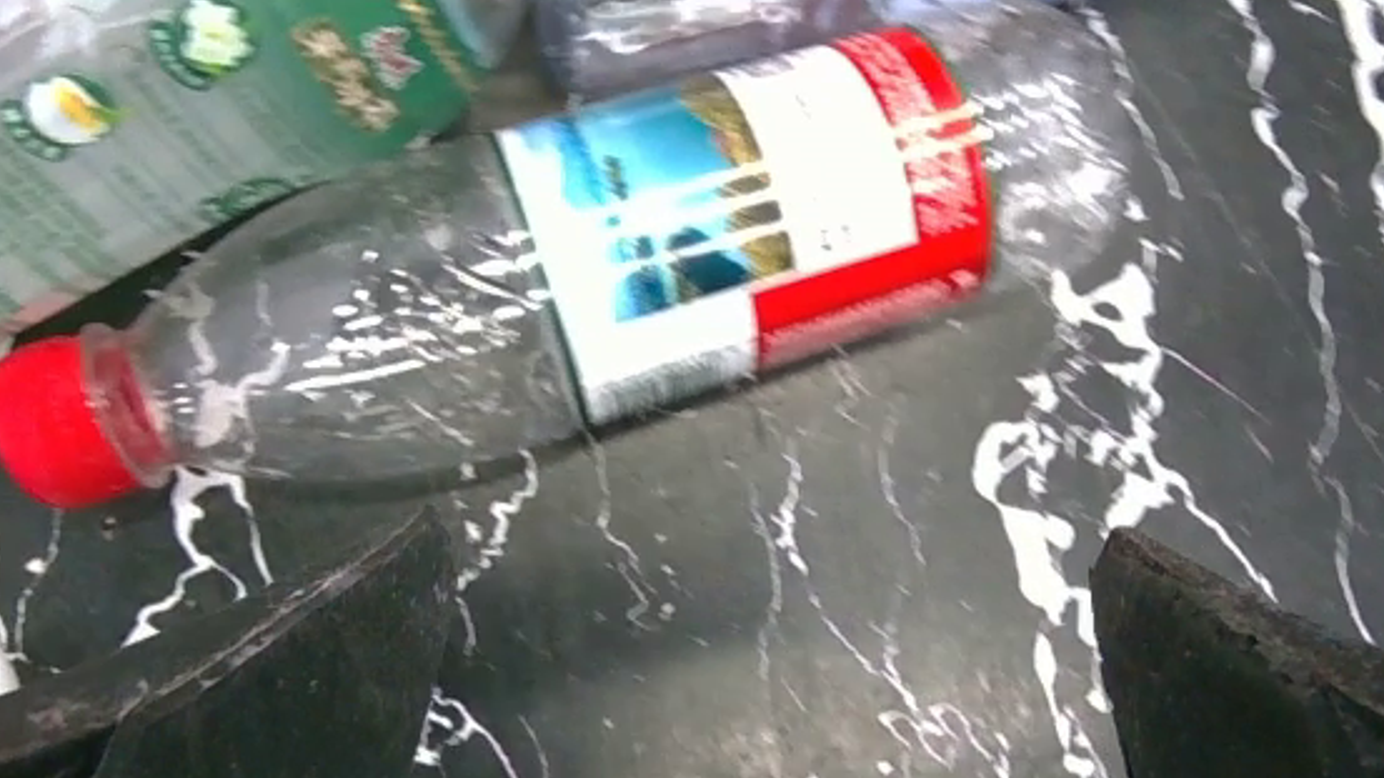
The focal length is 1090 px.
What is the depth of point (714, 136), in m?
0.205
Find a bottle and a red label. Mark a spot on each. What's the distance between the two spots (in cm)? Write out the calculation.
Bottle: at (569, 271), depth ~ 19.6 cm
Red label: at (892, 288), depth ~ 22.0 cm
Offset in the image plane ~ 6.1 cm
Depth offset = 22.0 - 19.6 = 2.4 cm
Straight-line distance = sqrt(offset in the image plane**2 + depth offset**2) = sqrt(6.1**2 + 2.4**2) = 6.6 cm
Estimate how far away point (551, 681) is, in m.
0.251
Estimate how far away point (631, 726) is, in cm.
25.3
